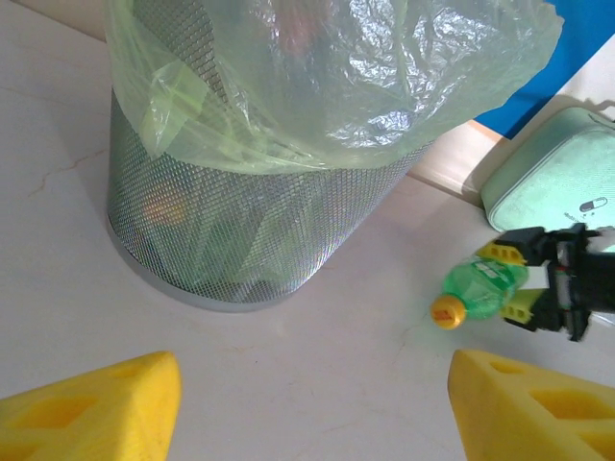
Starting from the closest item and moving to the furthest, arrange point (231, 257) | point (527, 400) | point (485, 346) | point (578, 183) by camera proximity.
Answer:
point (527, 400), point (231, 257), point (485, 346), point (578, 183)

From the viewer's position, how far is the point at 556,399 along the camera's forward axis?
0.071 metres

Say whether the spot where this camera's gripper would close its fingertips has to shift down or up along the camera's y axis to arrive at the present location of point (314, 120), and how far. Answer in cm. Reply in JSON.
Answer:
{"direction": "up", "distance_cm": 8.8}

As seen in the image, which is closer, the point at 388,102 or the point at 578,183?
the point at 388,102

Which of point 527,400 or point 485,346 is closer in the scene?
point 527,400

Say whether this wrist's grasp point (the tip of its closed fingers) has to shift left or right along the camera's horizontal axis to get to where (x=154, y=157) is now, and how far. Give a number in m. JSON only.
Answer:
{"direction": "left", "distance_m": 0.082}

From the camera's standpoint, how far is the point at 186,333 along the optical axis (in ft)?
0.971

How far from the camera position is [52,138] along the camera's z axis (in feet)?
1.202

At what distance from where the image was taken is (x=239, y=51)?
0.538 ft

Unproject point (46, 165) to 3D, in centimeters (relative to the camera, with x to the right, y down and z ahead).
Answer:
(-23.9, -5.9, 34.1)

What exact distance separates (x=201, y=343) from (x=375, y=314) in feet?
0.619

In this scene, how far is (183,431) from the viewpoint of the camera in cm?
24.9

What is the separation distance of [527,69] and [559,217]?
53.6 centimetres

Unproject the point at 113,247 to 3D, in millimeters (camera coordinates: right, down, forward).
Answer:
(-164, 15, 318)

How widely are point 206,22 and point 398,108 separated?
0.096 m

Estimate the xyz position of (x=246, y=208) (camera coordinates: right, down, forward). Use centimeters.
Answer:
(-3.9, -1.3, 23.8)

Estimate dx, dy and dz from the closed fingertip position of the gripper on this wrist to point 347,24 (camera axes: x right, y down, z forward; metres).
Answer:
(0.014, -0.117, 0.056)

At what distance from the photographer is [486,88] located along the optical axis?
0.199 metres

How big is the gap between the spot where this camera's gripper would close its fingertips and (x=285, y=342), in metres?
0.247

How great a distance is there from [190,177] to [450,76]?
153 millimetres

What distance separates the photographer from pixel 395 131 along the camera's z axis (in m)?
0.194

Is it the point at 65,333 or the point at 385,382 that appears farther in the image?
the point at 385,382

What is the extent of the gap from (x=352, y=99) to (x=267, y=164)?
55 millimetres

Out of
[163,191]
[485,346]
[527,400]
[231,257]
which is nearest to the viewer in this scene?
[527,400]

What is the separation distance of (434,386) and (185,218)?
0.953 ft

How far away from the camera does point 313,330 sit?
353mm

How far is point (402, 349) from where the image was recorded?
1.269ft
